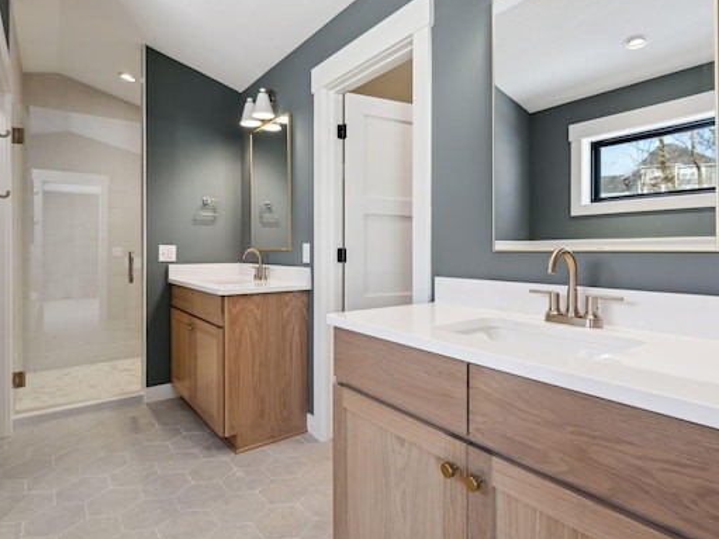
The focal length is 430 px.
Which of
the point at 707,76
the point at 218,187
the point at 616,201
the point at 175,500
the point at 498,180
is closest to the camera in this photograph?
the point at 707,76

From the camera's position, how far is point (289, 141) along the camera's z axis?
107 inches

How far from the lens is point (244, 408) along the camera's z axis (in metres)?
2.27

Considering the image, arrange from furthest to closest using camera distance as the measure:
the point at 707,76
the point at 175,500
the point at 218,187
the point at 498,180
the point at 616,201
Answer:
the point at 218,187
the point at 175,500
the point at 498,180
the point at 616,201
the point at 707,76

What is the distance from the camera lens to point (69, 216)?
3067mm

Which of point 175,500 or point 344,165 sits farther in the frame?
point 344,165

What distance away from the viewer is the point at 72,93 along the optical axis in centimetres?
306

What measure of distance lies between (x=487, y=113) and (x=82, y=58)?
2996mm

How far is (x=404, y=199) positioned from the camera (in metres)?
2.67

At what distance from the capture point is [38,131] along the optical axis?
2899 mm

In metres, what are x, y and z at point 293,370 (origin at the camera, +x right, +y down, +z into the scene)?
(-0.39, 0.58, 2.47)

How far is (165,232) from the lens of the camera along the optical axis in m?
3.02

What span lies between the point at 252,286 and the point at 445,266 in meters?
1.20

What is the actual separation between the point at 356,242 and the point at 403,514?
5.23ft

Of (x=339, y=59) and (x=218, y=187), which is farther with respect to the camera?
(x=218, y=187)

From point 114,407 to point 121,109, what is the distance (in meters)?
2.18

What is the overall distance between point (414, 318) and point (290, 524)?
1032 millimetres

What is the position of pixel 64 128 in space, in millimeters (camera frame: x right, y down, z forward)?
(-2171, -1033, 3010)

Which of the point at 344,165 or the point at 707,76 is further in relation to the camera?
the point at 344,165

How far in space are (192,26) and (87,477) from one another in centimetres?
256

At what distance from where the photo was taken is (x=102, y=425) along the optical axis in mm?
2558

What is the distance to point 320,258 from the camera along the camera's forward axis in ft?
7.91

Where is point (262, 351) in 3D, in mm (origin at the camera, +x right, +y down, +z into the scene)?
(-536, 446, 2334)
